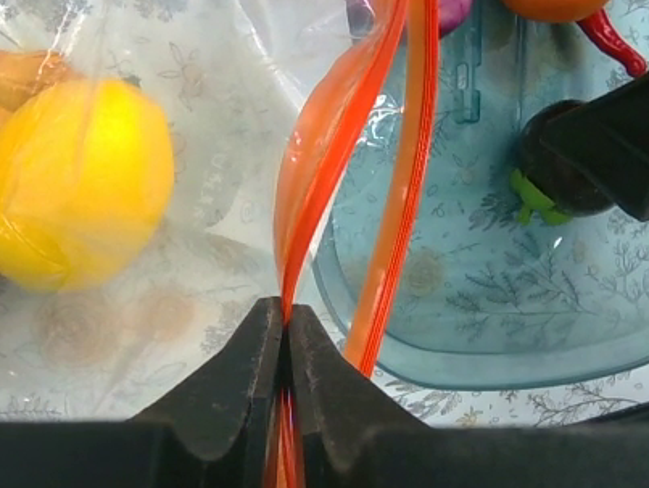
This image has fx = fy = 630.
real distance the spot at pixel (192, 223) to the spot at pixel (50, 334): 84 mm.
real distance the spot at pixel (293, 62) to the spot at pixel (504, 0): 120 mm.
distance between the spot at pixel (390, 121) and the spot at pixel (140, 60): 137 mm.
distance from camera to the spot at pixel (504, 0): 342 mm.
lens-to-spot at pixel (50, 334) distance: 285 mm.
distance camera to the spot at pixel (192, 223): 310 mm.
